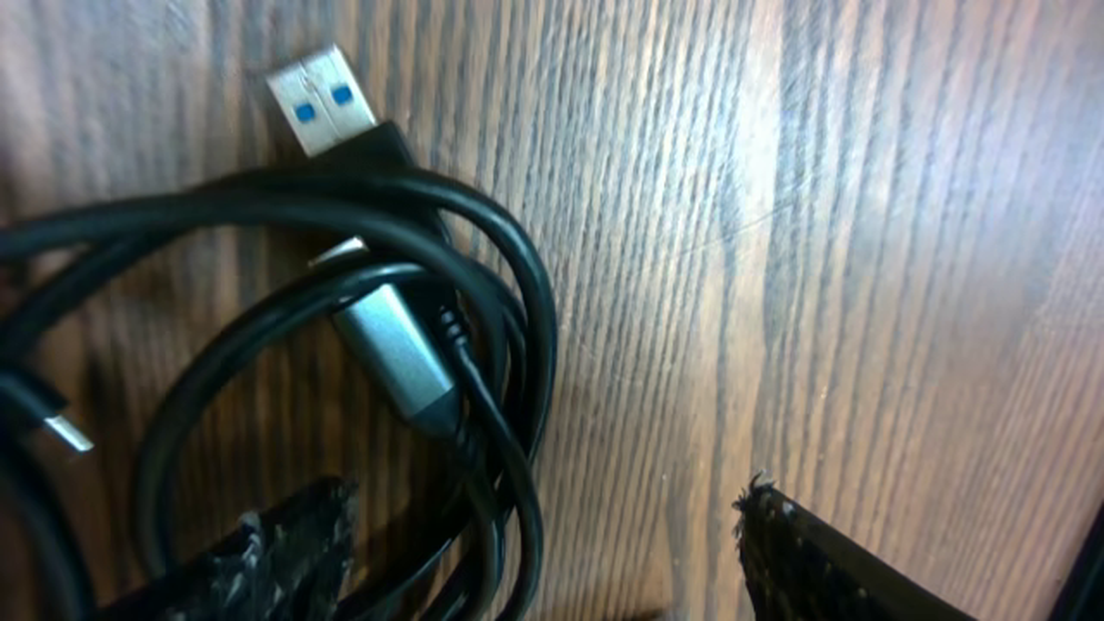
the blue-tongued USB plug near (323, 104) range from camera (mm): 84
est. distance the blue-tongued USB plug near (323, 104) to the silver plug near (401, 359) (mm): 40
